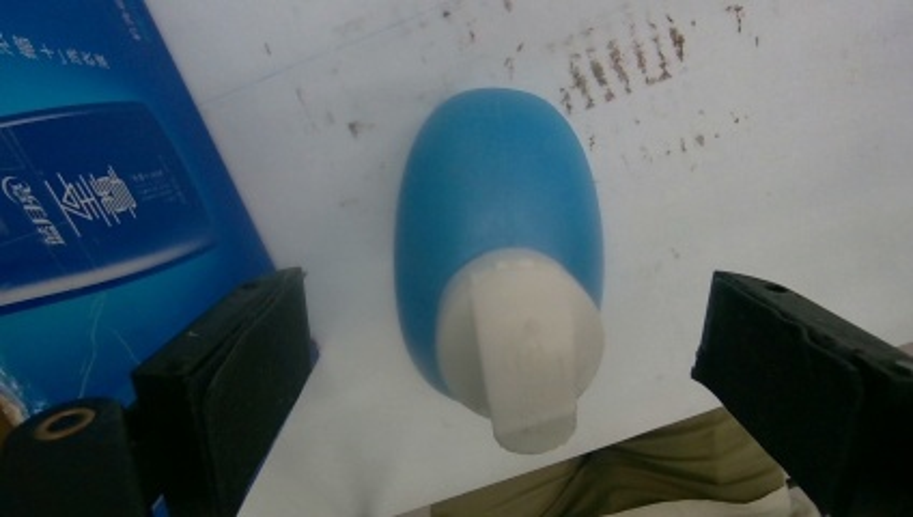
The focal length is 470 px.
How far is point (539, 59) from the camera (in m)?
0.251
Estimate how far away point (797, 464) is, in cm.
7.2
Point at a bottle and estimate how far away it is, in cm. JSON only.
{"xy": [498, 222], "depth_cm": 10.1}
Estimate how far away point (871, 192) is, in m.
0.282
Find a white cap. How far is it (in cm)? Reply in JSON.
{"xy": [522, 337], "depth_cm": 8.3}
